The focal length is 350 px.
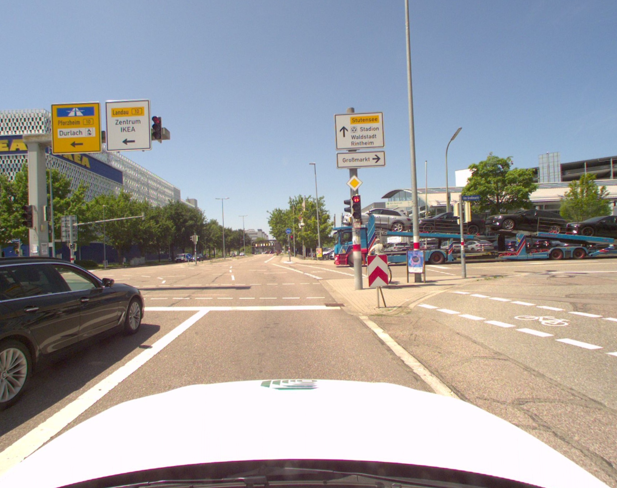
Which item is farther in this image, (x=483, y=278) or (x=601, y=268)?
(x=601, y=268)

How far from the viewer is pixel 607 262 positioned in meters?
21.0

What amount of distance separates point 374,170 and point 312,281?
5.54 m

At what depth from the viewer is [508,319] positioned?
281 inches

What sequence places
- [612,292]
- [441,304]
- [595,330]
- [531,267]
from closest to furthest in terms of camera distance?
[595,330] → [441,304] → [612,292] → [531,267]

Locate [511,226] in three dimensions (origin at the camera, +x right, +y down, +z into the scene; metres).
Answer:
(13.37, -1.14, 24.31)

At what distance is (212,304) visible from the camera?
9.33m

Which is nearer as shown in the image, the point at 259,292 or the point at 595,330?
the point at 595,330

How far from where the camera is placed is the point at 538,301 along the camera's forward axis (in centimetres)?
918

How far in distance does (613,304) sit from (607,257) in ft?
69.6

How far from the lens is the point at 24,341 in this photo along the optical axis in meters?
3.56

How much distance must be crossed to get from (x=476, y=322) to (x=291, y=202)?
6530 cm

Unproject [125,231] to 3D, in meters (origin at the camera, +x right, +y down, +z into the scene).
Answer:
(-32.53, -2.08, 59.14)

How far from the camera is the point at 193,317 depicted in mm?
7683

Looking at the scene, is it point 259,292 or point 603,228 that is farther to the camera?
point 603,228

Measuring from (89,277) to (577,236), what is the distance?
91.8 ft

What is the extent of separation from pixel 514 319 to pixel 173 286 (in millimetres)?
11868

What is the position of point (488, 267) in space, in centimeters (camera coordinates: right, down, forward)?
(988, 133, 2012)

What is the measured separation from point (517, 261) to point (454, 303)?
734 inches

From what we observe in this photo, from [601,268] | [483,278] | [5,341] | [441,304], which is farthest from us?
[601,268]

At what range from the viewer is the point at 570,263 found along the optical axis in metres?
21.2

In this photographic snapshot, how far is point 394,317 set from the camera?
754 centimetres

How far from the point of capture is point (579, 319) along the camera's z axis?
716 centimetres
